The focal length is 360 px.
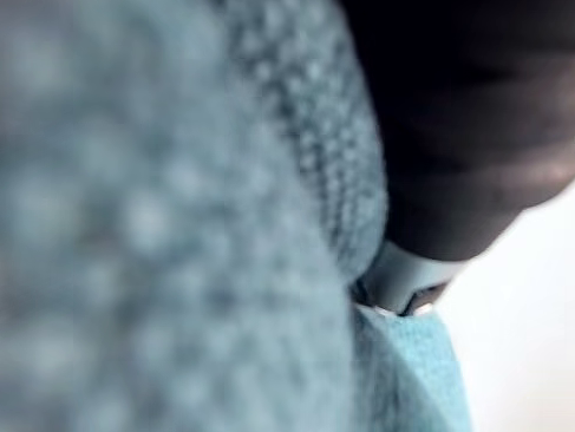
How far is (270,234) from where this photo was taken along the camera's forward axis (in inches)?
3.14

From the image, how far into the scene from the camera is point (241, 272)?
0.072m

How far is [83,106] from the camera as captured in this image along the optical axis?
0.060 meters

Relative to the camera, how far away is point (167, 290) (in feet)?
0.208

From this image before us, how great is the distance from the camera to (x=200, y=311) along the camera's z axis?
0.066 m

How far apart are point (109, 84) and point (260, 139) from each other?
32mm

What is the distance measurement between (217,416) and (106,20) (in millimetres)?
62

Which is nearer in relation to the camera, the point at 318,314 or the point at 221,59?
the point at 221,59

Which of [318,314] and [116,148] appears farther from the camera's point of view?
[318,314]

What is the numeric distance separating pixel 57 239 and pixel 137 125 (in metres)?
0.022

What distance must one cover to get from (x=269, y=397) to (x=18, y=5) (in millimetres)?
78

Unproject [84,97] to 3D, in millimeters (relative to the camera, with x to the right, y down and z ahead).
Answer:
(-33, -20, 60)

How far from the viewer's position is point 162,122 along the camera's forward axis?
0.066m

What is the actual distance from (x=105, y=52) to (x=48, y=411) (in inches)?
2.17

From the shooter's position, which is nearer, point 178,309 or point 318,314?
point 178,309

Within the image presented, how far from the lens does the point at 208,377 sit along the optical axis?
0.210 ft

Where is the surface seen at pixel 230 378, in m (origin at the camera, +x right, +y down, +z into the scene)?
(-0.010, 0.029, 0.066)

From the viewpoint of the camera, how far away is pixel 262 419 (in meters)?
0.069

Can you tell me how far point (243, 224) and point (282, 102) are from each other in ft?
0.124

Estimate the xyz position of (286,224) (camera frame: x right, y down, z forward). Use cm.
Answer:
(0.0, 0.2, 8.4)

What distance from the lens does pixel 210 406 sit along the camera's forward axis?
2.47 inches
